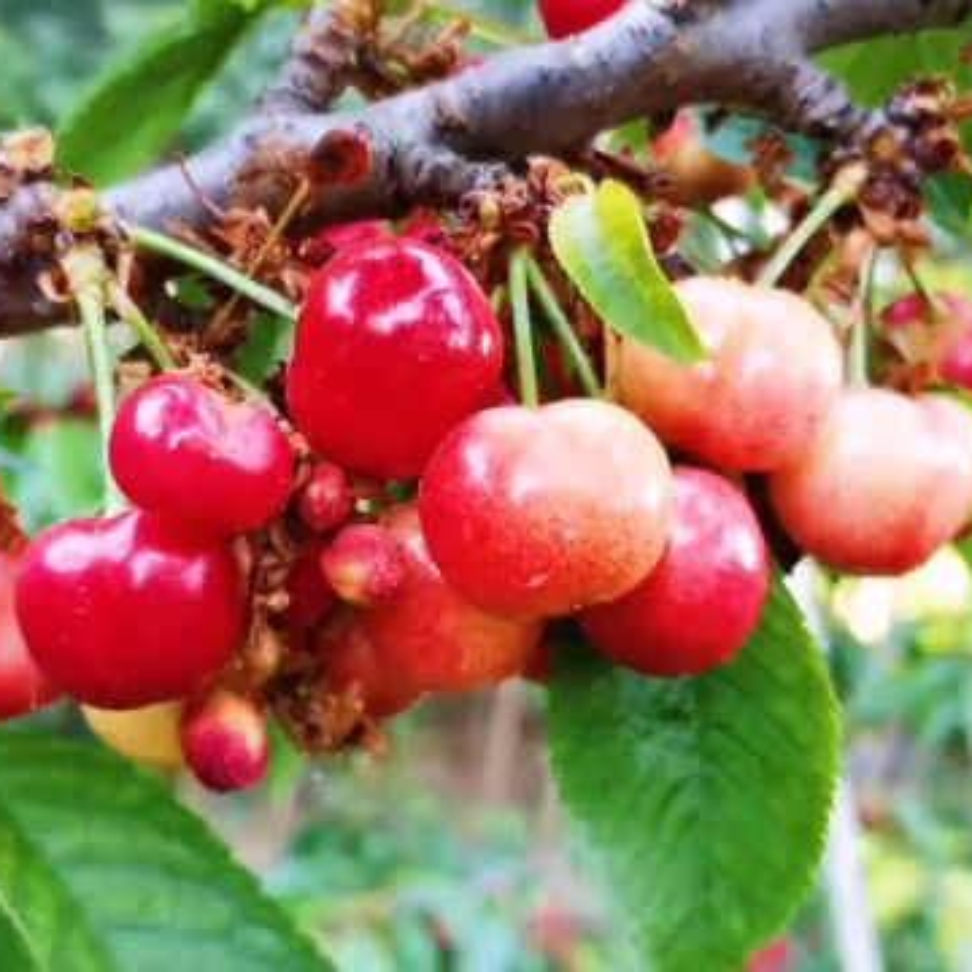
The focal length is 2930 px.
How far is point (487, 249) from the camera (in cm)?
24.7
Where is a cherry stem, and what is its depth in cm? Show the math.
Position in the image: (211, 268)
Edges: (130, 228), (295, 311)
Span in pixels = √((295 - 130)² + (311 - 228)²) = 185 px
Actual span ≈ 1.6 cm
Distance from the camera = focal length · actual span / span in pixels = 2930 · 1.6 / 185 = 25.3 cm
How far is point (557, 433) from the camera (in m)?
0.241
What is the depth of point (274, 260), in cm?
25.4
